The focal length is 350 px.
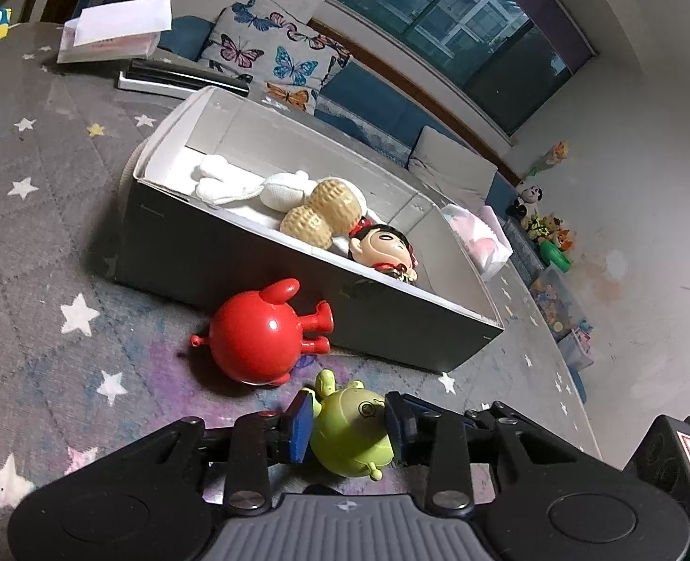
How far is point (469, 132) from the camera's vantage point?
231.2 centimetres

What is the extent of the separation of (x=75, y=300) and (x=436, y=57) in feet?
9.302

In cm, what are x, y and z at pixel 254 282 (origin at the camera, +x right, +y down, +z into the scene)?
(-4.7, 0.1, 17.9)

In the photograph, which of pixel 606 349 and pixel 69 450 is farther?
pixel 606 349

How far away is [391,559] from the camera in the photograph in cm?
4.1

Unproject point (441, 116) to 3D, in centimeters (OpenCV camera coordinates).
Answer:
(66.4, -116.7, 219.3)

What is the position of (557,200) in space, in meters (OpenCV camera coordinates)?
(1.548, -0.625, 2.175)

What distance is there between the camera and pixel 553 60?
2.177 m

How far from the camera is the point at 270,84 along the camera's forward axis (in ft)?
4.328

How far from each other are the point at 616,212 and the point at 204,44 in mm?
2511

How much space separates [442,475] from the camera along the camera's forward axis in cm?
6.5

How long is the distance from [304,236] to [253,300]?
0.093 meters

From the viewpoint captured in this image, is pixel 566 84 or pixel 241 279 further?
pixel 566 84

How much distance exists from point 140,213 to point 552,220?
2.569 m

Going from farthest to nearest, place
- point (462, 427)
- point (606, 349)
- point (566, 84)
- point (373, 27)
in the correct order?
point (566, 84) > point (373, 27) > point (606, 349) > point (462, 427)

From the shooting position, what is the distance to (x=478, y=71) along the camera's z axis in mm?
2313

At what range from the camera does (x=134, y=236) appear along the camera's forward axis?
0.479 feet

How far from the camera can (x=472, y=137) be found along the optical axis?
7.660 feet

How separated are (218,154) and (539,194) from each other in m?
2.583

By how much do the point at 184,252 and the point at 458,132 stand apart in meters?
2.530

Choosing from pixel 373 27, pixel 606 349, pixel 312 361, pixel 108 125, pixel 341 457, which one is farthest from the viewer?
pixel 373 27

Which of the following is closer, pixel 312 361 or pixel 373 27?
pixel 312 361

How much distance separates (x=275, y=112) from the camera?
0.286m
